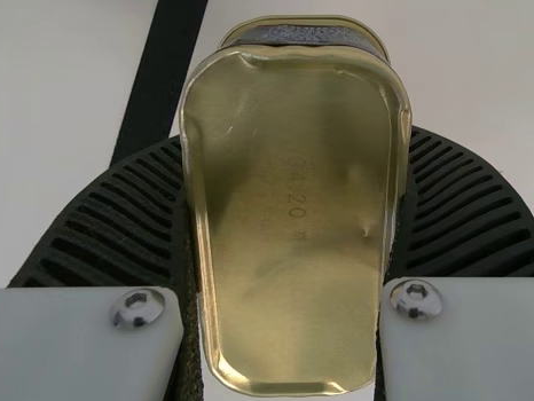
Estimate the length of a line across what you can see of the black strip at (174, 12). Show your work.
True size ≈ 2.4 cm
Opposite edges: (156, 7), (201, 20)
Size in pixels = sqrt((201 - 156)^2 + (20 - 7)^2) = 47 px
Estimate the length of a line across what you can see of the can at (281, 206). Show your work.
True size ≈ 4.3 cm
Opposite edges: (192, 208), (397, 204)
Size in pixels = sqrt((397 - 192)^2 + (208 - 204)^2) = 205 px
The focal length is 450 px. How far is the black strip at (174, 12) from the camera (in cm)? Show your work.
Depth = focal length * true size / size in pixels = 450 * 2.4 / 47 = 23.0 cm
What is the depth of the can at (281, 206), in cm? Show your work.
Depth = focal length * true size / size in pixels = 450 * 4.3 / 205 = 9.4 cm
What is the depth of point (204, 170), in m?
0.092
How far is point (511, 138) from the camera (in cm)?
30.1
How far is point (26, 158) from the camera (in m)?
0.226
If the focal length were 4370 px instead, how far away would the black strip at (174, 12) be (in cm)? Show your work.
Depth = focal length * true size / size in pixels = 4370 * 2.4 / 47 = 223.1 cm
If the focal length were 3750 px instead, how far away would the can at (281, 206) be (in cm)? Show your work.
Depth = focal length * true size / size in pixels = 3750 * 4.3 / 205 = 78.7 cm
